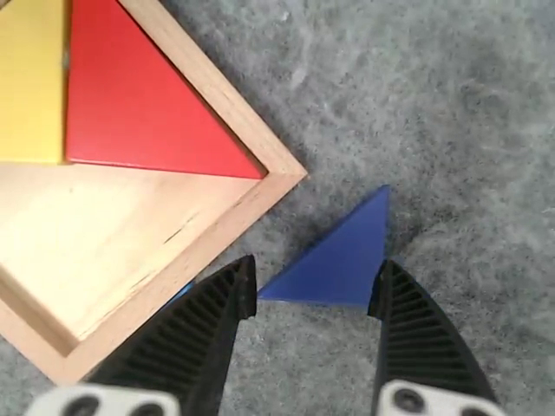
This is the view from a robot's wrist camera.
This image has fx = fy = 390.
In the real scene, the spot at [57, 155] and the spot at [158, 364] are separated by 9.4 centimeters, point to point.
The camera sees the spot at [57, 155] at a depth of 13.9 centimeters.
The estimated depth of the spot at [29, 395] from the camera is 15.4 centimeters.
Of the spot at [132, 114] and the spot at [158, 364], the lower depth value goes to the spot at [158, 364].
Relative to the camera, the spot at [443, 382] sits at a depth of 8.1 centimeters.
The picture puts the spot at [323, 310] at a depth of 16.1 centimeters.
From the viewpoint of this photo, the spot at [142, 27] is 14.2 centimeters away.
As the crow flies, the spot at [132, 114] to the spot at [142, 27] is 3.2 centimeters.
